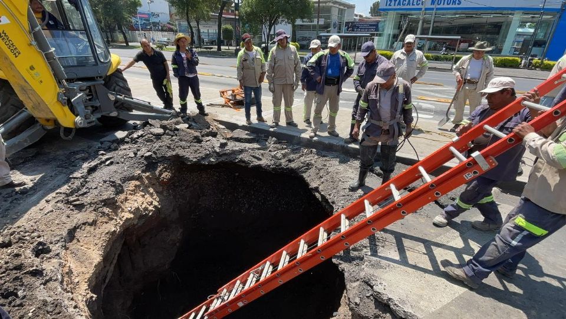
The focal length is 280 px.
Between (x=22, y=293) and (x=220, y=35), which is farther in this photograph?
(x=220, y=35)

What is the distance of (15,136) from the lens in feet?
14.8

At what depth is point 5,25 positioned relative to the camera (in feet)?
11.1

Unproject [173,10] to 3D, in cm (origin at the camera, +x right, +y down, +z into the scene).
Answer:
(-2264, -3053, 5781)

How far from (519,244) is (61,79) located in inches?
229

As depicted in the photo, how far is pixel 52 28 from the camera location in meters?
4.69

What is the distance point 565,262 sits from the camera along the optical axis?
2.83 metres

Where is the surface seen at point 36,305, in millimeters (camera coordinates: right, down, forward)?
(-2024, 1195, 2309)

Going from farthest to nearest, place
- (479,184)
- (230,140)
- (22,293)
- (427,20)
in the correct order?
(427,20) → (230,140) → (479,184) → (22,293)

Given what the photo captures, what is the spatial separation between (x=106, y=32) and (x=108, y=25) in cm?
258

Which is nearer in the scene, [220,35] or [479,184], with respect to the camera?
[479,184]

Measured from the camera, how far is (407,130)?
3.73 m

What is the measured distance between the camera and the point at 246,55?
585 cm

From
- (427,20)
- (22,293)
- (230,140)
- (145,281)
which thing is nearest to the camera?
(22,293)

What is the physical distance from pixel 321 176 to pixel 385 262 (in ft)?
6.10

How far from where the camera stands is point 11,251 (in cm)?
265

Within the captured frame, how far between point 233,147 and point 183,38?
2.80 metres

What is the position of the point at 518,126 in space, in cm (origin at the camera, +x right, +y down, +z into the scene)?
(172, -24, 204)

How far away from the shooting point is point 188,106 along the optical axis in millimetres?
8062

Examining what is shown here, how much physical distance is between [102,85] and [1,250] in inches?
134

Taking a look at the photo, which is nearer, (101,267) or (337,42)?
(101,267)

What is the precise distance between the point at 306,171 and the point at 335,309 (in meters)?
2.07

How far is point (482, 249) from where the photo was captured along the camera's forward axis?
8.34 feet
